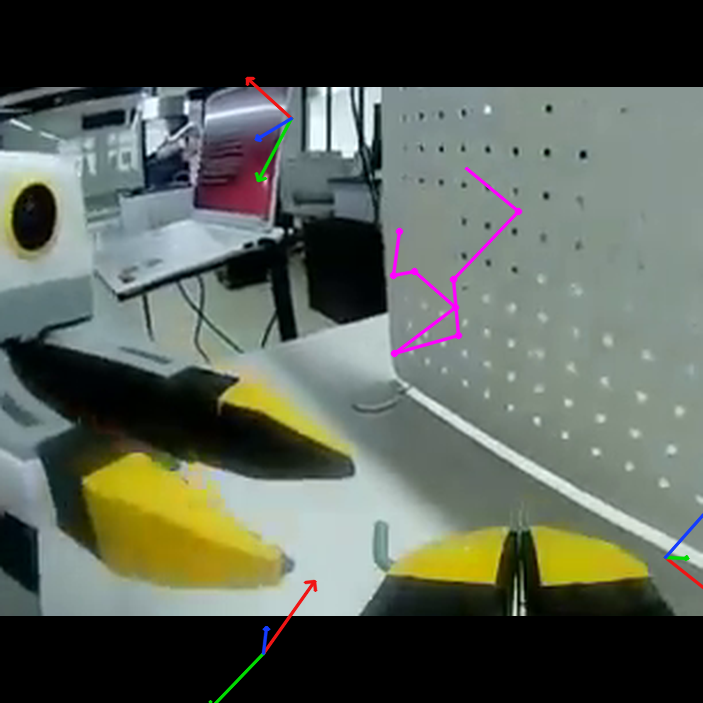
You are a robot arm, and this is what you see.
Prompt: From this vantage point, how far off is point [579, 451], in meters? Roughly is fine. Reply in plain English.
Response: 0.29 m.

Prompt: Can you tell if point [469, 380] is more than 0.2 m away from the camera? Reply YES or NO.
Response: YES

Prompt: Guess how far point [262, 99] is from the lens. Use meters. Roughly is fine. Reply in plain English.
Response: 0.68 m from the camera.

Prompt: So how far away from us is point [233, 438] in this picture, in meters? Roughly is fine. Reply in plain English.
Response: Roughly 0.15 m from the viewpoint.

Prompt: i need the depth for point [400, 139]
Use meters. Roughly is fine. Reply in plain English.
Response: Roughly 0.37 m from the viewpoint.

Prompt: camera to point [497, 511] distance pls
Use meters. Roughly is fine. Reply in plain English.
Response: The camera is 0.31 m from point [497, 511].

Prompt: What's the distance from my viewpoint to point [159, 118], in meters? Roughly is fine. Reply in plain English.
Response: Around 5.28 m.

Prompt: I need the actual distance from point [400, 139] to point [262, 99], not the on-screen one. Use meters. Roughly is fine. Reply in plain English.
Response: Approximately 0.42 m.

